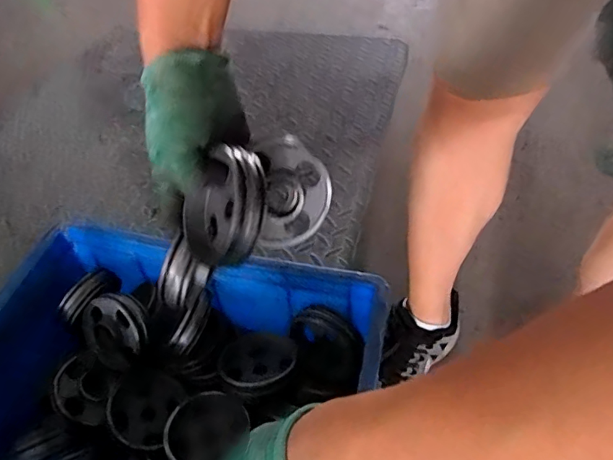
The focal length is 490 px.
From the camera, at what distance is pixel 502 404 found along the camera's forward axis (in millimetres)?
169

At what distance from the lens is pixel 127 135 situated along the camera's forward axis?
90.5 centimetres

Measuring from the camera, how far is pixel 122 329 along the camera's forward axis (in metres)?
0.519

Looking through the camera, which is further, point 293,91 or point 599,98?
point 599,98

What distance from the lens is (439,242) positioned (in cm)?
64.5

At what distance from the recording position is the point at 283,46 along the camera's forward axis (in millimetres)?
1118

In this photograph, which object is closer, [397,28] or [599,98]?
[599,98]

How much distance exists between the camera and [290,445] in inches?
10.67

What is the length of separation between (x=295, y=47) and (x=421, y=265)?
0.659 meters

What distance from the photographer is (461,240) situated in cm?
65.5

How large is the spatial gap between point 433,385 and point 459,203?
43.3 cm

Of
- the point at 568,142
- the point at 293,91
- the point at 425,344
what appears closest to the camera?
the point at 425,344

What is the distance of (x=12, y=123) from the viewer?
3.162 feet

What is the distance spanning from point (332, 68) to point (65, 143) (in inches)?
21.97

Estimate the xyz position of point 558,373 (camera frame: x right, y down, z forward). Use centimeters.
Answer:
(7.8, 4.5, 15.6)

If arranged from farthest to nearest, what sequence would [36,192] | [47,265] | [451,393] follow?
[36,192] → [47,265] → [451,393]

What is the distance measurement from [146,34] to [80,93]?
77.0cm

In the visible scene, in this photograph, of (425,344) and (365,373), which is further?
(425,344)

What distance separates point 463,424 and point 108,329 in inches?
17.48

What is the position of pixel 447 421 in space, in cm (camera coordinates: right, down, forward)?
(5.3, 7.3, 18.6)

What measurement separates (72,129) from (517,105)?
2.581 ft

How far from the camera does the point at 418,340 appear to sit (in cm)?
71.5

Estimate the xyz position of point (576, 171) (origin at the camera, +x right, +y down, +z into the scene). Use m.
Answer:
(0.582, -0.124, 1.109)
